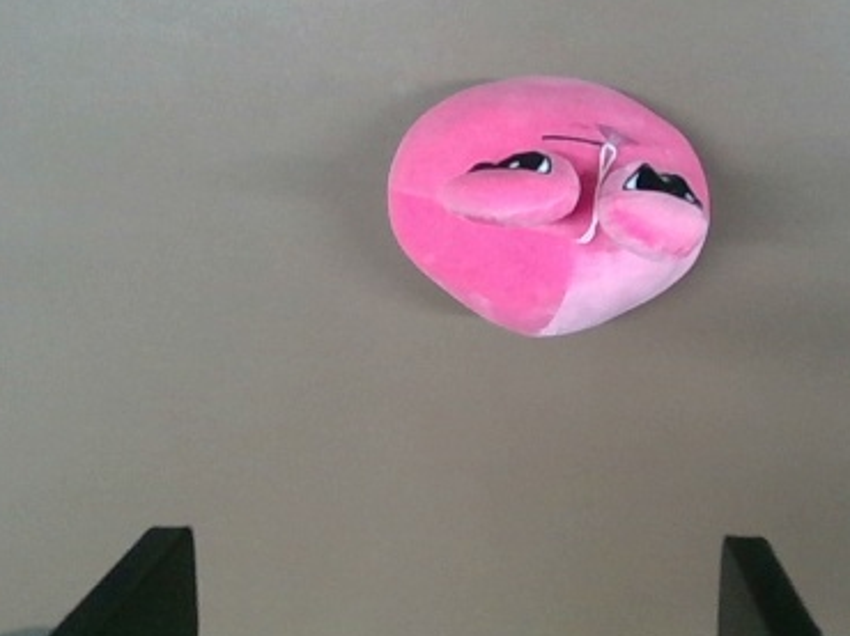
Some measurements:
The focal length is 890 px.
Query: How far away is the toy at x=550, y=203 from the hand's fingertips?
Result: 25.4 centimeters
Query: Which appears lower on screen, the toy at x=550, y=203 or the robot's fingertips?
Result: the robot's fingertips
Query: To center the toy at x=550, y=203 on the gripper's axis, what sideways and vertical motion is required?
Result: right by 2.6 centimeters and up by 6.5 centimeters
